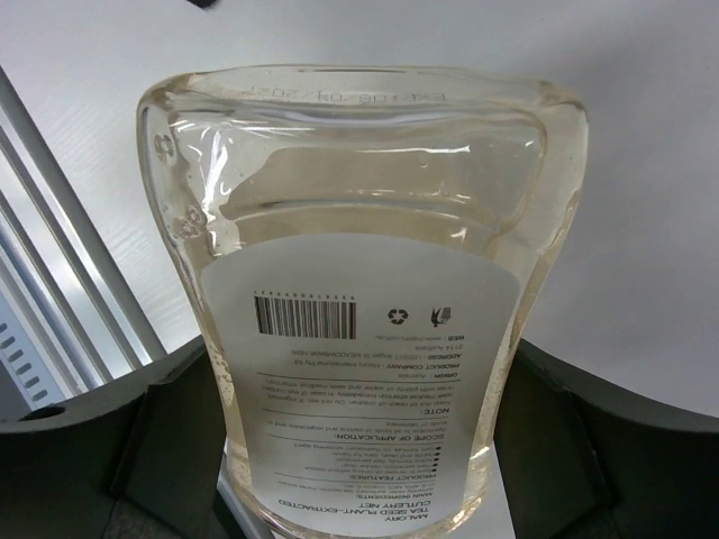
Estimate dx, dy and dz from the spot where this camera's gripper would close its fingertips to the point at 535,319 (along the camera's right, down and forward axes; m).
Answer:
(0.080, 0.001, 0.052)

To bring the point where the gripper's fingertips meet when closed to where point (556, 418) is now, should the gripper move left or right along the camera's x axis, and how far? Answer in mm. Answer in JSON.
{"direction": "right", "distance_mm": 41}

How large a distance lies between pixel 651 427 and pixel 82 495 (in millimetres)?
83

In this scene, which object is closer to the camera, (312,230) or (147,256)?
(312,230)

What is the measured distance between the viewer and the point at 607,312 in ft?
0.628

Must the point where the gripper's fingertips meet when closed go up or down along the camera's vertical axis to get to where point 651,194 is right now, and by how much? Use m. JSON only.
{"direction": "up", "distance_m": 0.052}

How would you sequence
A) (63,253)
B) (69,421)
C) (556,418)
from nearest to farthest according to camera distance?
1. (69,421)
2. (556,418)
3. (63,253)

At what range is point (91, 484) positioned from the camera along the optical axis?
67 mm

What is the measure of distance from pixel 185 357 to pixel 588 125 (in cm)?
17.2

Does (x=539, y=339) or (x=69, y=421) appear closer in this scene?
(x=69, y=421)

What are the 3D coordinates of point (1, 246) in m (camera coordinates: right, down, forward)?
(-0.247, -0.019, 0.296)

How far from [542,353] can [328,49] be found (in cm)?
16.6

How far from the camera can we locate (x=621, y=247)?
184 millimetres

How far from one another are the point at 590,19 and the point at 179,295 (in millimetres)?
245

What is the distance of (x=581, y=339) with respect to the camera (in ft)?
0.647

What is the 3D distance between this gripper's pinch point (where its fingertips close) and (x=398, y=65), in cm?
12.2

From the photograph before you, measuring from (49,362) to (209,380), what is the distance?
0.265m

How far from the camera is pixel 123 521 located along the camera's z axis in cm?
7.6

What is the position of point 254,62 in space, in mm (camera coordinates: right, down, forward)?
(-54, -104, 215)

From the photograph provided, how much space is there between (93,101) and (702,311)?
323 mm

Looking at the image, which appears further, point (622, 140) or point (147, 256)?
point (147, 256)

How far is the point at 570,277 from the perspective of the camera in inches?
7.59

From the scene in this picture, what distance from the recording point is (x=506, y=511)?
0.226 meters

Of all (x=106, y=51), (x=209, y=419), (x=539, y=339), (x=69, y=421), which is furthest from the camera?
(x=106, y=51)

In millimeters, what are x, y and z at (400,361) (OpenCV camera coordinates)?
(9, 21, 109)

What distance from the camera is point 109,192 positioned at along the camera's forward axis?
0.259m

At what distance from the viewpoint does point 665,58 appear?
0.166 m
